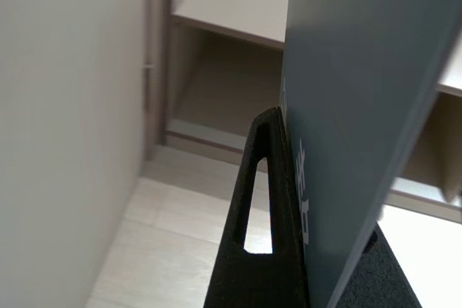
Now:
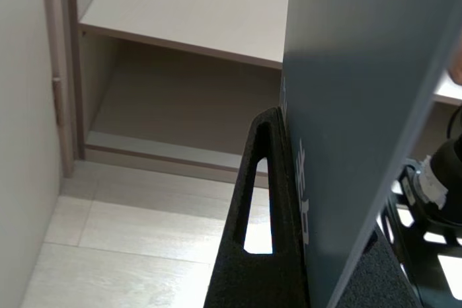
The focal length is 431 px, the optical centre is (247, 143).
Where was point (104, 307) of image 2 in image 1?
[172, 287]
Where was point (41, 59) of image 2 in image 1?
[136, 47]
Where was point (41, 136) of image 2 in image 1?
[130, 119]
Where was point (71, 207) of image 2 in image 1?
[149, 188]
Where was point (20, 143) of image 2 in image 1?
[111, 123]
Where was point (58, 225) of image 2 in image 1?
[136, 204]
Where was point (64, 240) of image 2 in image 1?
[140, 219]
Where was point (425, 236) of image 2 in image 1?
out of view
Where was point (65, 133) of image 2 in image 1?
[150, 118]
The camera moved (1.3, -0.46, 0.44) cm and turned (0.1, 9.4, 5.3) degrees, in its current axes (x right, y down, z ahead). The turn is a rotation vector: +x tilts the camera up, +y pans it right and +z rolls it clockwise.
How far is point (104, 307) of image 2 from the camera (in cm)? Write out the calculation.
In image 1: (172, 287)
Lens distortion: small
Without the rotation = (172, 287) rotated by (-0.1, -9.4, -5.3) degrees = (111, 304)
Parallax in x = 111 − 104 = 7 px, too small to triangulate
Depth by eye ≈ 86.1 cm
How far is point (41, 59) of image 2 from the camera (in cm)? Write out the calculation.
In image 1: (136, 47)
Lens distortion: small
Without the rotation = (136, 47) rotated by (-0.1, -9.4, -5.3) degrees = (48, 57)
Parallax in x = 48 − 41 = 7 px, too small to triangulate
Depth by eye ≈ 74.2 cm
